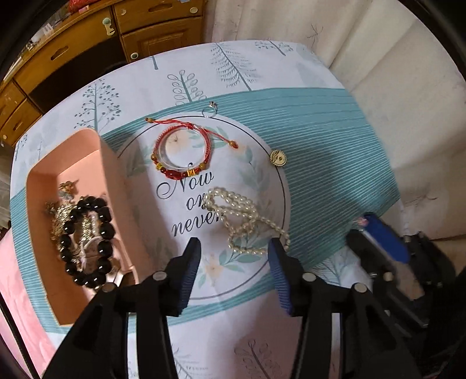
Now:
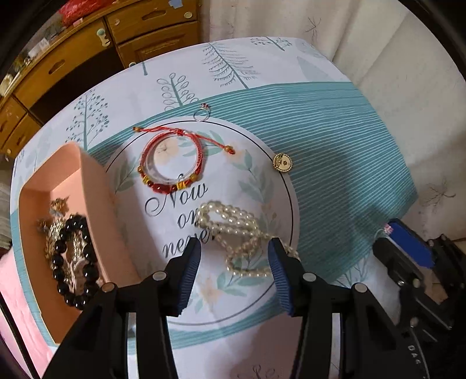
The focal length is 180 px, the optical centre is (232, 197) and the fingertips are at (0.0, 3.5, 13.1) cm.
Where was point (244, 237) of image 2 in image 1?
[244, 219]
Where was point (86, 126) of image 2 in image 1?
[97, 113]
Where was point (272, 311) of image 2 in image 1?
[266, 287]
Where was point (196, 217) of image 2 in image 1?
[203, 201]
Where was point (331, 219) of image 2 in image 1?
[318, 209]
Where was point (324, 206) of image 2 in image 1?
[312, 197]
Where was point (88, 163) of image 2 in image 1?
[105, 147]
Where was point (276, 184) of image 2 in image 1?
[272, 176]
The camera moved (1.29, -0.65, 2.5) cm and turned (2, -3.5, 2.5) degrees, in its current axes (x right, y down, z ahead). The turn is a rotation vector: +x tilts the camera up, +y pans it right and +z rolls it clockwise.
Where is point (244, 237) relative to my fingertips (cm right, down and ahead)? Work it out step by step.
In image 1: (244, 219)
Lens distortion: small
With the camera's turn undone = (244, 219) rotated by (-2, 3.5, -2.5) degrees = (256, 225)
Disparity in x = 256 − 244 = 12 px
Pixels from centre = 256 − 232 = 24 px
Depth = (focal length × move right − pixels from centre × move ahead) / disparity = (180 × 1.29 − 24 × 2.5) / 12 = (232.2 − 60) / 12 = 172.2 / 12 = 14.3 cm
Right of the camera = (x − centre x) × depth / focal length = (244 − 232) × 14.3 / 180 = 1.0 cm
Down from the camera = (y − centre y) × depth / focal length = (237 − 197) × 14.3 / 180 = 3.2 cm
From the fingertips = (right, down, depth) − fingertips = (1.0, 3.2, 14.3) − (0.0, 3.5, 13.1) = (1.0, -0.3, 1.2) cm
Is that point where the fingertips would close? maybe
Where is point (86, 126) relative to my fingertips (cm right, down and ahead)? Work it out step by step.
In image 1: (97, 113)
Lens distortion: too large to triangulate
Estimated depth ≈ 16.3 cm
Right of the camera ≈ -19.0 cm
Down from the camera ≈ -9.3 cm
From the fingertips = (right, down, depth) − fingertips = (-19.0, -9.3, 16.3) − (0.0, 3.5, 13.1) = (-19.0, -12.8, 3.2) cm
Is that point where the fingertips would close? no
